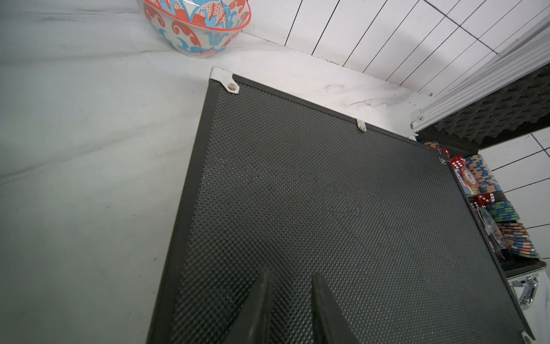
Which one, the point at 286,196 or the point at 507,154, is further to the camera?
the point at 507,154

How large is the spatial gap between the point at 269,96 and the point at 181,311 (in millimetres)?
142

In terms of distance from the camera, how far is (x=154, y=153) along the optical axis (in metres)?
0.157

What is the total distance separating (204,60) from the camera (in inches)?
8.86

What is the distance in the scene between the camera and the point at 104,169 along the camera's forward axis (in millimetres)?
138

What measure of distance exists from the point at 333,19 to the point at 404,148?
0.850 ft

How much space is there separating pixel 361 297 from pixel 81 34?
0.303 meters

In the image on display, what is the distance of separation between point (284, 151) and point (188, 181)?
67mm

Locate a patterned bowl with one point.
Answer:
[196,27]

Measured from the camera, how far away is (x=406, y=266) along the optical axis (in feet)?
0.470

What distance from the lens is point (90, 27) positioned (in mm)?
181

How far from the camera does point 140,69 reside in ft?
0.605

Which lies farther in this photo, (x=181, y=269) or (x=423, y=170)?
(x=423, y=170)

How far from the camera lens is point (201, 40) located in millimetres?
203

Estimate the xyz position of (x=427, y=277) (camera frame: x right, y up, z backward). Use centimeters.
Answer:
(11.2, -7.5, -14.7)

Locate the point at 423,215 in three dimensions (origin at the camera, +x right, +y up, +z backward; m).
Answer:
(0.131, -0.037, -0.177)

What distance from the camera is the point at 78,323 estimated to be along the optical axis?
0.339 feet
